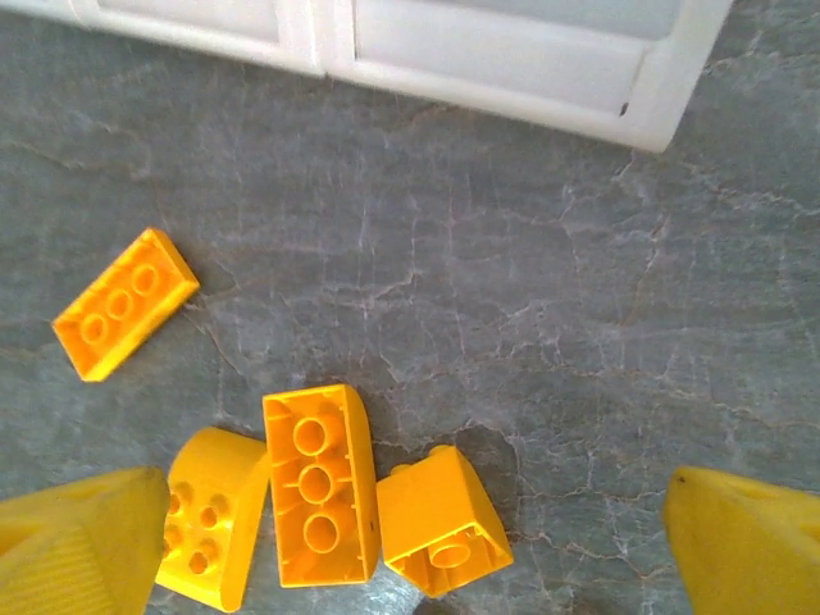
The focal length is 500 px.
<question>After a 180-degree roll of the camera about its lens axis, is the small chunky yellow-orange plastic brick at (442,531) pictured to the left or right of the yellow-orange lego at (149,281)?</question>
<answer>left</answer>
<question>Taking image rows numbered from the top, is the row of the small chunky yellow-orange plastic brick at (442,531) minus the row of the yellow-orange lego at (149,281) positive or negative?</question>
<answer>positive</answer>
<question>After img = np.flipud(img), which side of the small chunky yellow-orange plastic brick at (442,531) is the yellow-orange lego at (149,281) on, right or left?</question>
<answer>left</answer>
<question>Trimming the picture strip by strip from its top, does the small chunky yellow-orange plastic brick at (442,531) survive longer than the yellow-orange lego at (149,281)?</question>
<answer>yes</answer>
